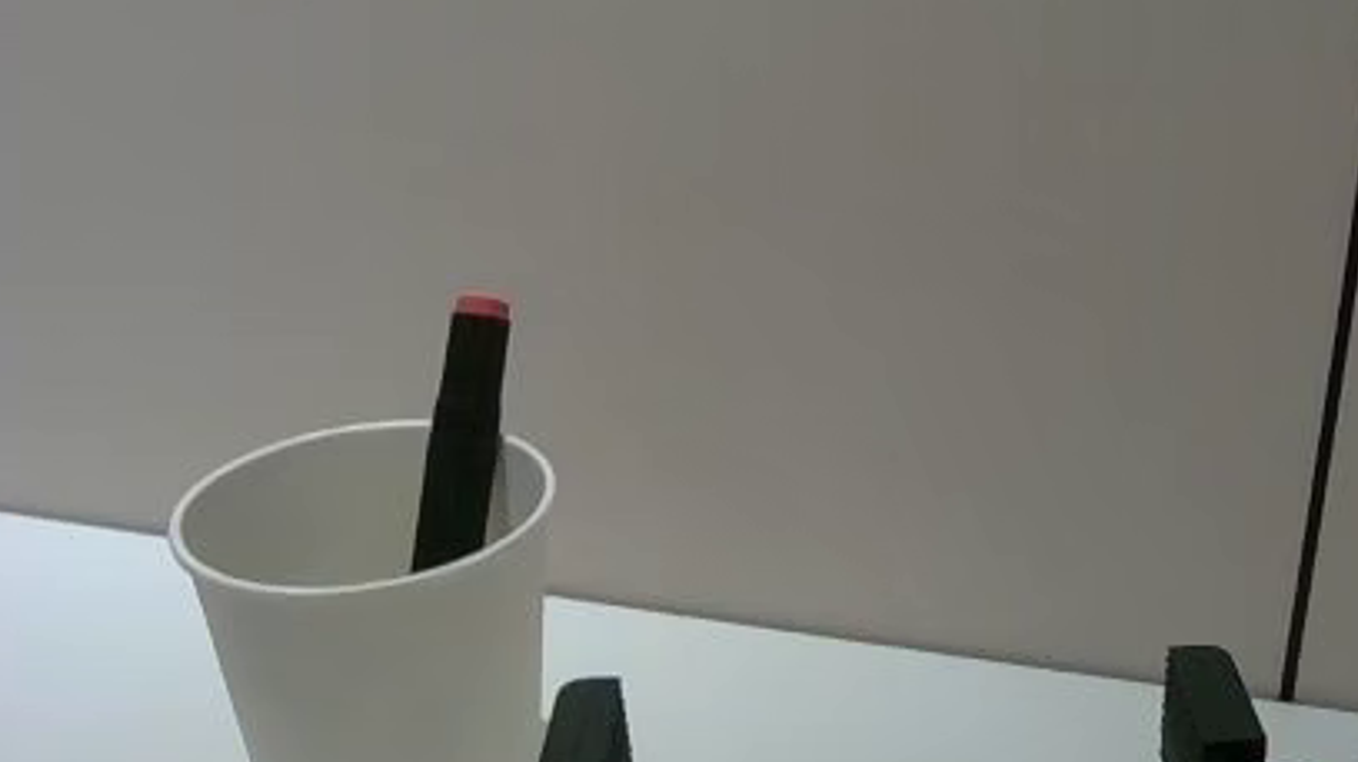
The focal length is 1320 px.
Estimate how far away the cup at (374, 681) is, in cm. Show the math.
True size ~ 7.4 cm
Edges: (240, 729), (541, 622)
Size in pixels = sqrt((541 - 240)**2 + (729 - 622)**2) = 319 px
Depth = focal length * true size / size in pixels = 1320 * 7.4 / 319 = 30.6 cm
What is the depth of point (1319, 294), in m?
0.396
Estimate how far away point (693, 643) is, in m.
0.465
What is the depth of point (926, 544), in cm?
45.8
